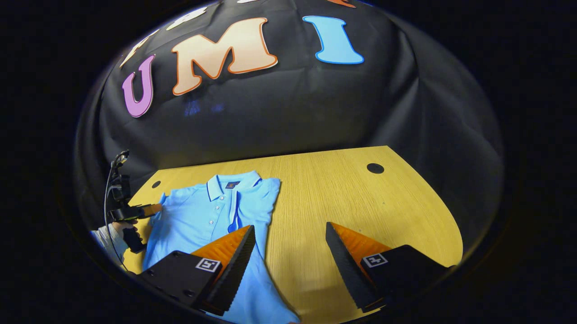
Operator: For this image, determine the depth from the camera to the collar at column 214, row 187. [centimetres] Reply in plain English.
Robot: The estimated depth of the collar at column 214, row 187 from the camera is 38.7 cm.
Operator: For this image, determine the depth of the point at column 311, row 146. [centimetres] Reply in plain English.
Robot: The estimated depth of the point at column 311, row 146 from the camera is 50.8 cm.
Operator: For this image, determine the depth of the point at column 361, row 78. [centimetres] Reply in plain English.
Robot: The estimated depth of the point at column 361, row 78 from the camera is 36.0 cm.
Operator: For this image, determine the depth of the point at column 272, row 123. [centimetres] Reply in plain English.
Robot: The estimated depth of the point at column 272, row 123 from the camera is 44.3 cm.
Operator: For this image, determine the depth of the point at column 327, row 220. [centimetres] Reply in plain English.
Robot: The estimated depth of the point at column 327, row 220 from the camera is 26.4 cm.
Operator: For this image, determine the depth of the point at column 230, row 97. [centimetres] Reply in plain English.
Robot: The estimated depth of the point at column 230, row 97 from the camera is 37.3 cm.
